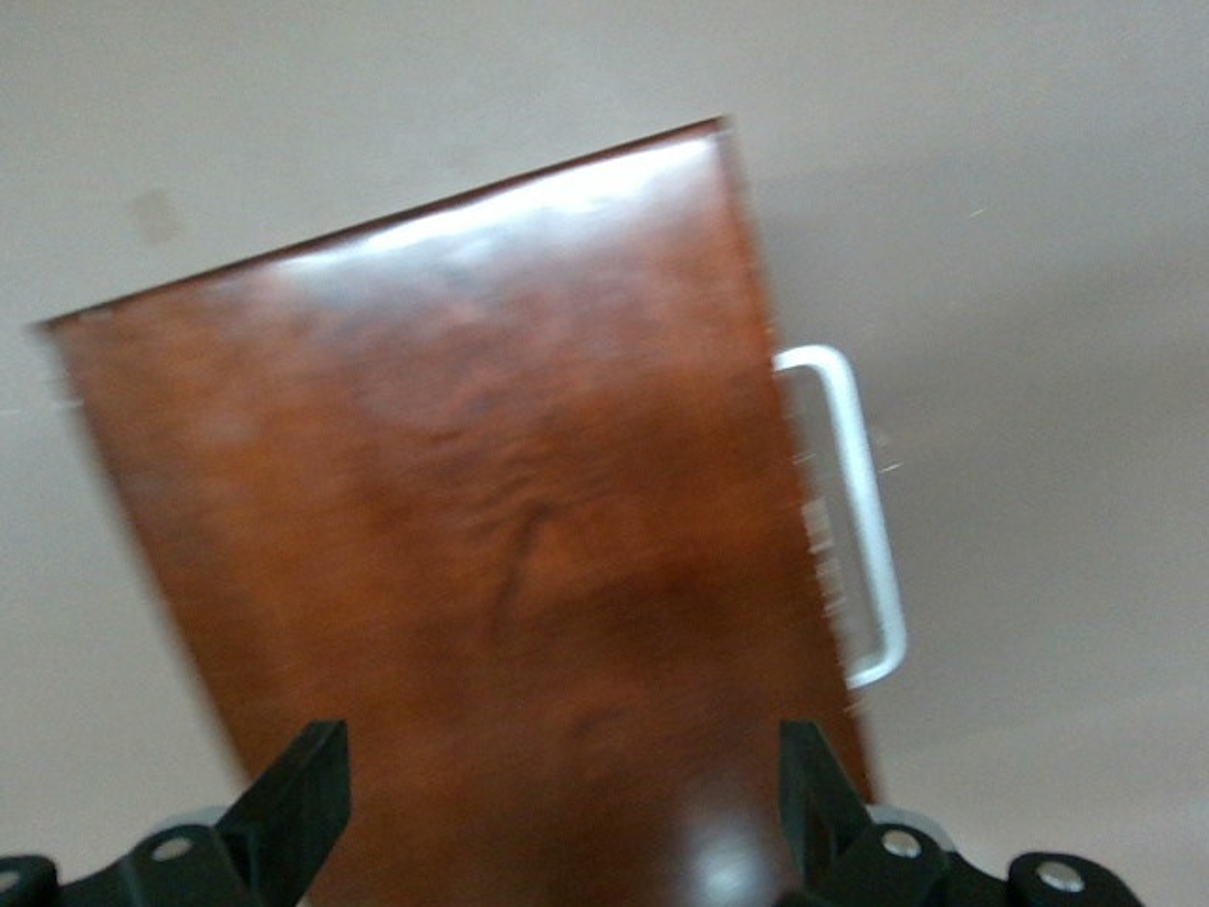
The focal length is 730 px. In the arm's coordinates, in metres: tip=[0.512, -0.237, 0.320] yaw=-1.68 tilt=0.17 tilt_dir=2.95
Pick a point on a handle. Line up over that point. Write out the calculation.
Handle: at (824, 359)
Spot straight below the gripper: (587, 546)
Offset right in the picture ≈ 0.144 m
Offset up in the picture ≈ 0.044 m
Picture right, in the arm's axes = (cos(yaw), sin(yaw)) = (cos(-1.68), sin(-1.68)) = (-0.109, -0.994)
Picture up, in the arm's axes = (-sin(yaw), cos(yaw)) = (0.994, -0.109)
Move = offset right × picture right + offset up × picture up = 0.144 × (-0.109, -0.994) + 0.044 × (0.994, -0.109) = (0.028, -0.148) m
Goal = tip + move = (0.512, -0.237) + (0.028, -0.148) = (0.540, -0.385) m
Length of the move = √(0.028² + (-0.148)²) = 0.151 m
Already lined up (within 0.02 m)? 0.151 ≥ 0.02, so no
